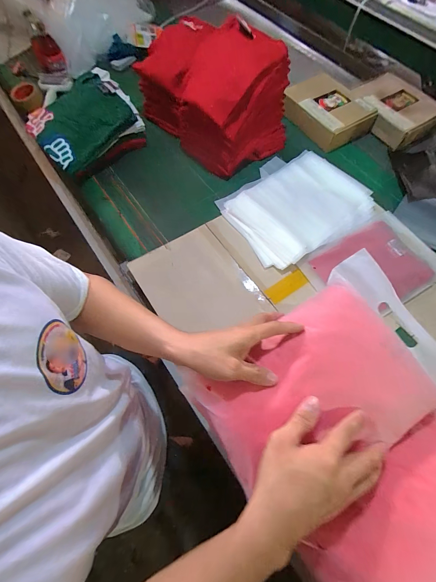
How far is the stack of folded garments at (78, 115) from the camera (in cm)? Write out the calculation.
Edge pixels: (48, 157), (129, 97)
Actual span ≈ 32.2 cm
Apparent span = √((129 − 48)² + (157 − 97)²) = 101 px
Focal length ≈ 260 px
Distance = focal length × actual span / apparent span = 260 × 32.2 / 101 = 82.9 cm
